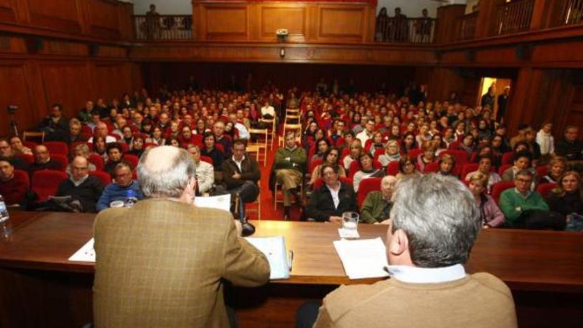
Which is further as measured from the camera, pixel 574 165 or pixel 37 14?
pixel 37 14

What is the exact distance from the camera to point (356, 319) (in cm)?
87

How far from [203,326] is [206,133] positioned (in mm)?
4542

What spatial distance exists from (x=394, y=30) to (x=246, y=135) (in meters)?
7.53

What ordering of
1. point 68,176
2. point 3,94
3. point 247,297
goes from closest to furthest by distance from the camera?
1. point 247,297
2. point 68,176
3. point 3,94

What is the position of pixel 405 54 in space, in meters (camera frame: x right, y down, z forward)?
(4.04, -3.90, 11.64)

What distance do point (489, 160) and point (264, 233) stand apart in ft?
11.9

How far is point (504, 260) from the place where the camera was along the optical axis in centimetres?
184

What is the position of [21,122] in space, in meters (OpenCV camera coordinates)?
(-6.14, -0.94, 7.29)

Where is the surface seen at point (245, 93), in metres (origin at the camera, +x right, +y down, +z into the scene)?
(-2.19, -3.38, 15.56)

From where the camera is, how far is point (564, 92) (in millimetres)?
6990

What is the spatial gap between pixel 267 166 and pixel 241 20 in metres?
6.51

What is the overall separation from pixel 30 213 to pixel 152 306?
174 cm

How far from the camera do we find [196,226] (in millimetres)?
1214

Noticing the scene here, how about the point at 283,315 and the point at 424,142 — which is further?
the point at 424,142

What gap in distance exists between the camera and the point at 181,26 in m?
12.2

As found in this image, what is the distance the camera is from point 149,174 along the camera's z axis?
1353 millimetres

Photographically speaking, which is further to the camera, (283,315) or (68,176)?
(68,176)

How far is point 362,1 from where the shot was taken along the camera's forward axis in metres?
11.5

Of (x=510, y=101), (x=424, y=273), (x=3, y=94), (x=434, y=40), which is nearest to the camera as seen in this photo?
(x=424, y=273)

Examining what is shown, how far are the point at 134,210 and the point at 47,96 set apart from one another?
29.3ft

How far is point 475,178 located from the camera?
10.9ft

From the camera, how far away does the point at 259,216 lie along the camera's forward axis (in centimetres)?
483
